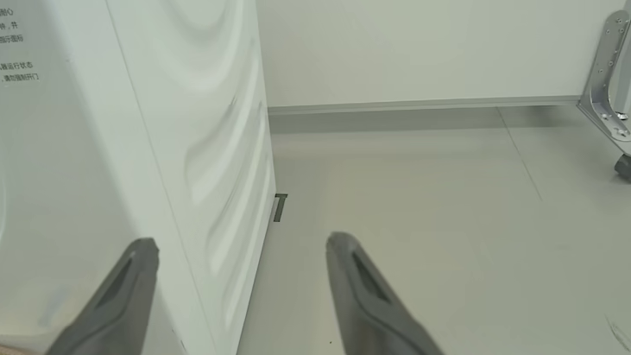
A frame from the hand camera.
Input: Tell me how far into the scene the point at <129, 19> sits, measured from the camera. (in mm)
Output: 257 mm
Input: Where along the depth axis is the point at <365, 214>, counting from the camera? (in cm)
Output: 76.4 cm
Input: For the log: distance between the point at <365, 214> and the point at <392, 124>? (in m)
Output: 0.299 m
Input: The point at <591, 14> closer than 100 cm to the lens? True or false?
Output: true
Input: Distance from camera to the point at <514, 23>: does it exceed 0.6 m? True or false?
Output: true
